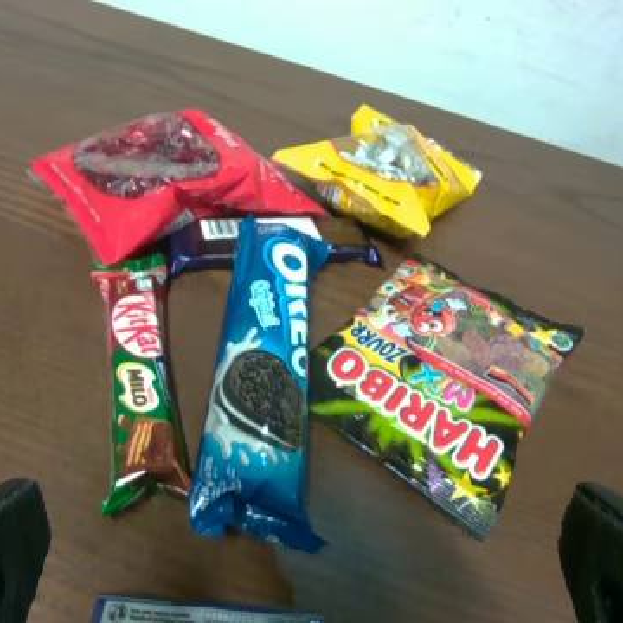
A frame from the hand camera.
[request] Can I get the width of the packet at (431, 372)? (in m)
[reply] 0.112
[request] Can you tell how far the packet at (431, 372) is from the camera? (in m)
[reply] 0.296
